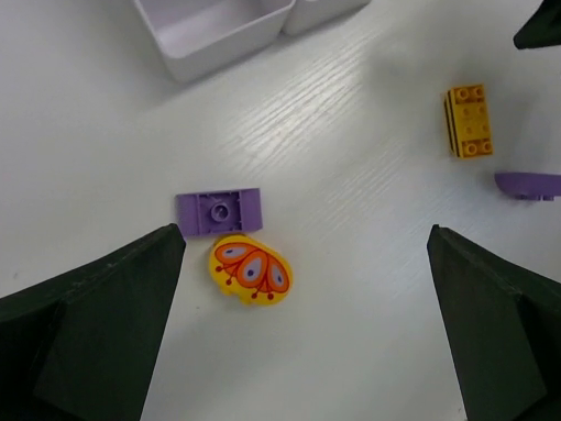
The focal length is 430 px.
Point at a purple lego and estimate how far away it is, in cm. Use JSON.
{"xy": [229, 211], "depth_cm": 31.8}
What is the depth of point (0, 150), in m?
0.298
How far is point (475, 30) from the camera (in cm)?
39.7
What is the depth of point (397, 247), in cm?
37.0
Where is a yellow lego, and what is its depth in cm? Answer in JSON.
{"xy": [464, 103], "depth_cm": 37.2}
